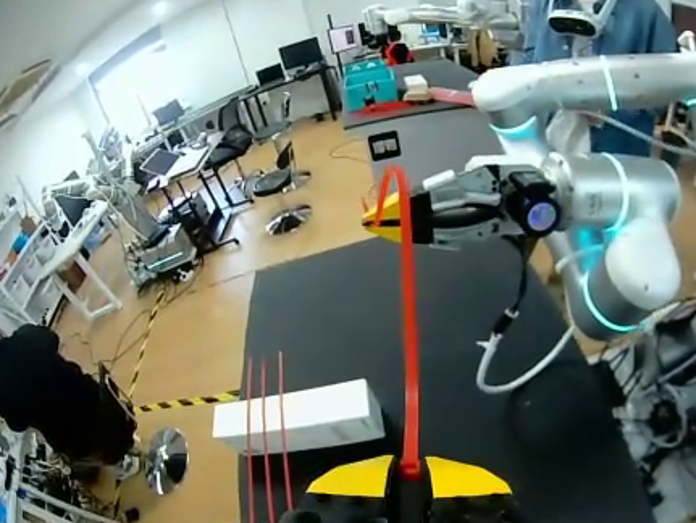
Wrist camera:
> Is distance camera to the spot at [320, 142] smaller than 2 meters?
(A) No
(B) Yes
(A) No
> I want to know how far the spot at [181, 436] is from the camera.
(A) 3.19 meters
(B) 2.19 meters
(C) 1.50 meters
(C) 1.50 meters
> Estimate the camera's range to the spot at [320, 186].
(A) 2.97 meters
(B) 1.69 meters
(A) 2.97 meters
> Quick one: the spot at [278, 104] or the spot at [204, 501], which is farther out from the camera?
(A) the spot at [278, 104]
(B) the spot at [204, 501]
(A) the spot at [278, 104]
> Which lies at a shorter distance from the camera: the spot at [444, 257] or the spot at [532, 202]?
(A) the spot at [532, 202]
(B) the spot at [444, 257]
(A) the spot at [532, 202]
